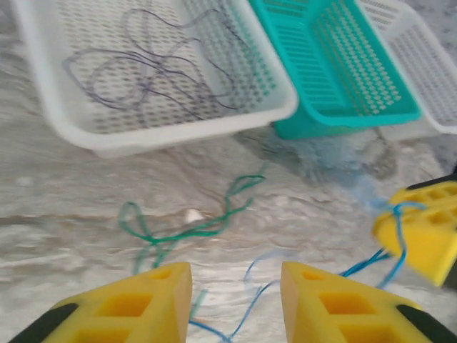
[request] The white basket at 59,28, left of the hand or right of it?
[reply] left
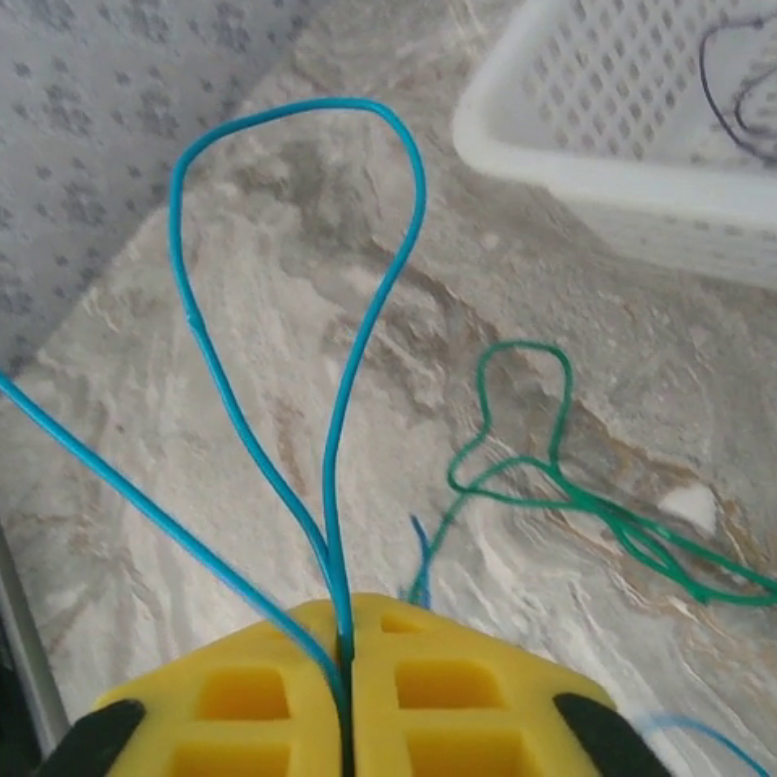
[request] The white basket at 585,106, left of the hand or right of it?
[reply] right
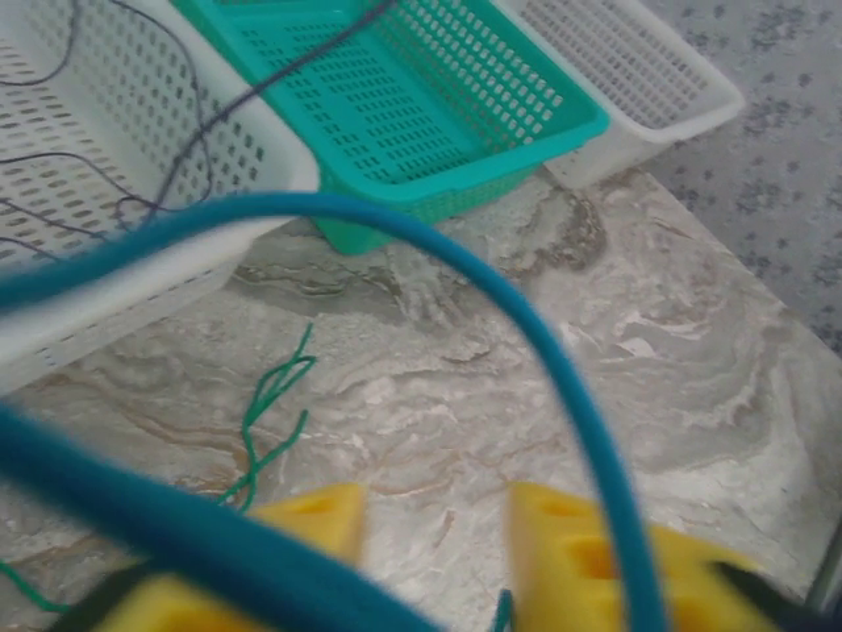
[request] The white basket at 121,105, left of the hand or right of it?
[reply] left
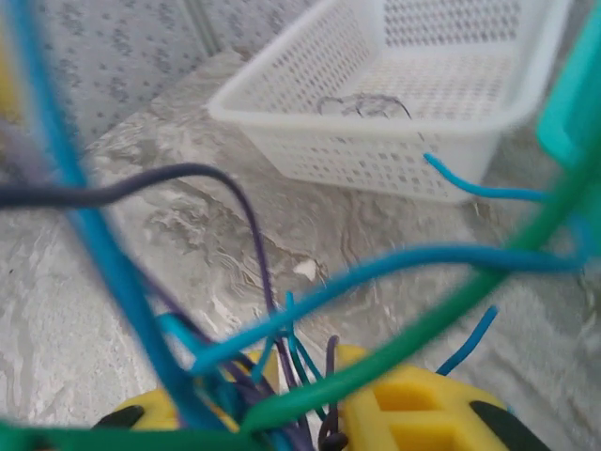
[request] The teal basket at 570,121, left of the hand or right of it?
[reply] right
